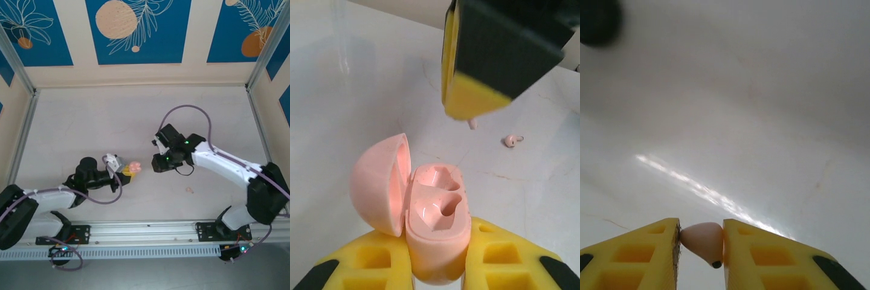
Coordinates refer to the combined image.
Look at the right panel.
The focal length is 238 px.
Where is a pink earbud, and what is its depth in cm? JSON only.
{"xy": [700, 236], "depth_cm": 8.2}
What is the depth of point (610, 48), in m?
0.207
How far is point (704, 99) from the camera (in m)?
0.187
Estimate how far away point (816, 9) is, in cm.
15.4
